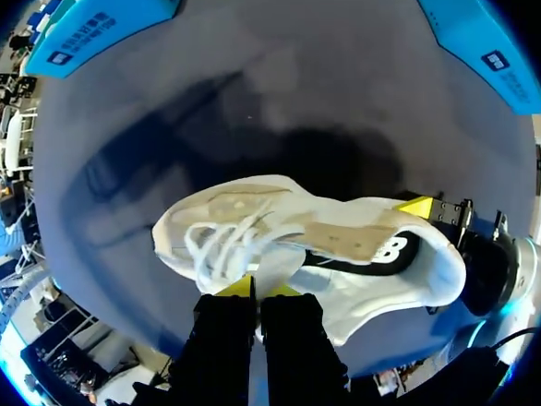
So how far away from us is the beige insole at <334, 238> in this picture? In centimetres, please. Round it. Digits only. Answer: 11
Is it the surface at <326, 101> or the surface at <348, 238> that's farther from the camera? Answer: surface at <326, 101>
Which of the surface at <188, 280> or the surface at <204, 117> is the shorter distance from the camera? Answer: surface at <204, 117>
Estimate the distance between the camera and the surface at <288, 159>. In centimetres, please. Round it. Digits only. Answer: 19
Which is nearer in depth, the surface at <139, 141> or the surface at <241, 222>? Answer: surface at <241, 222>
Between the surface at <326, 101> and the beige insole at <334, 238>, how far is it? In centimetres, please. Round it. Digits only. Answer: 15
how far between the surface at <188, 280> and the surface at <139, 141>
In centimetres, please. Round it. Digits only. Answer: 20
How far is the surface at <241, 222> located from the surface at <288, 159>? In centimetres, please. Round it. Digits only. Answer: 9
